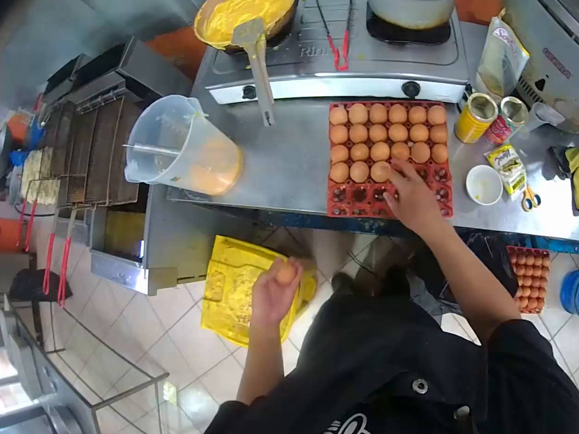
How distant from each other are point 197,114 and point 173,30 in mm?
756

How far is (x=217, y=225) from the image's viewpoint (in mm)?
1180

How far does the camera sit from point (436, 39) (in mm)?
536

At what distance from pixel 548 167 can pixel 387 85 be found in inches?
19.65

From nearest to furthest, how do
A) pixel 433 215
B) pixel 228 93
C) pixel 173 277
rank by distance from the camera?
pixel 433 215
pixel 228 93
pixel 173 277

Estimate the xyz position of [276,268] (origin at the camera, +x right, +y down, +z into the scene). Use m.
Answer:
(-0.027, 0.107, 0.588)

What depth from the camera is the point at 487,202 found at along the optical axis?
0.567m

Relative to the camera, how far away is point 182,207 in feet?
3.176

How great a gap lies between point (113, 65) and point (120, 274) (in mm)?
687

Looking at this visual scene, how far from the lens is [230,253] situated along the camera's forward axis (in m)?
1.098

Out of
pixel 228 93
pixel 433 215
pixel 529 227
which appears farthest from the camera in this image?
pixel 228 93

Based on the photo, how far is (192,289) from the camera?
175.7cm

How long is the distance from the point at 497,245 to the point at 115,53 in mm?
1339

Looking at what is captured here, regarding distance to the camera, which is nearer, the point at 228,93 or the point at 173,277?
the point at 228,93

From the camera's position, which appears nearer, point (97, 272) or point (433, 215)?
point (433, 215)

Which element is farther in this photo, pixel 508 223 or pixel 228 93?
pixel 228 93

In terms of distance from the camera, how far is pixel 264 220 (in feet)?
5.264

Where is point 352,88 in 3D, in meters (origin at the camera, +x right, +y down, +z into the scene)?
(0.141, -0.303, 0.610)

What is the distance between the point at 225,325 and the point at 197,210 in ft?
1.539

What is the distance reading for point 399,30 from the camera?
22.22 inches

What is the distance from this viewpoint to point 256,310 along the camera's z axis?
21.86 inches

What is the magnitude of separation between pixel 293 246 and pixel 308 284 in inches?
8.59

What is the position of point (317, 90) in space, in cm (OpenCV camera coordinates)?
(6.0, -30.1, 62.8)
